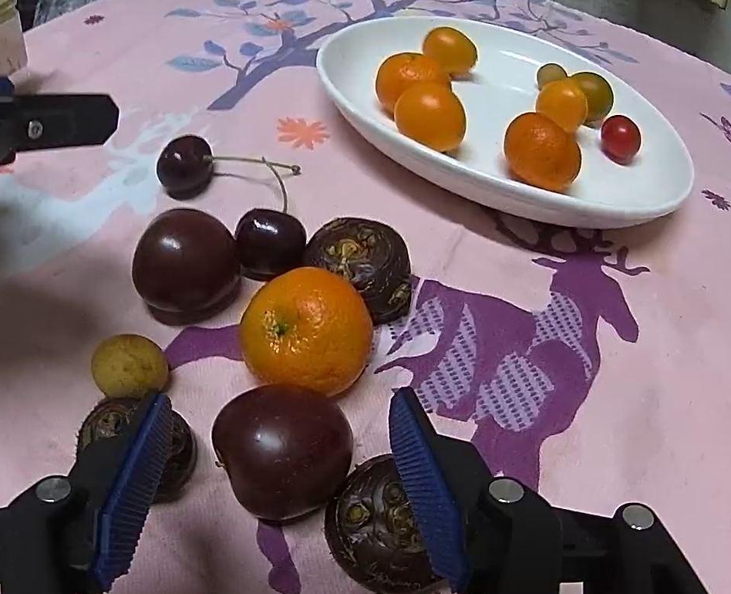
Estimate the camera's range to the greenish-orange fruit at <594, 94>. roughly 28.3 cm
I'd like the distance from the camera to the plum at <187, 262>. roughly 15.3 cm
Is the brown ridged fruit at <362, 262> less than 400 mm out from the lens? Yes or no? yes
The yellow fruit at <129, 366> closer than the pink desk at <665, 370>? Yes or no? yes
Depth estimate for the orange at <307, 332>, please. roughly 13.7 cm
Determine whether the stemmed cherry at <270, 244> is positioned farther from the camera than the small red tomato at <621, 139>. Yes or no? no
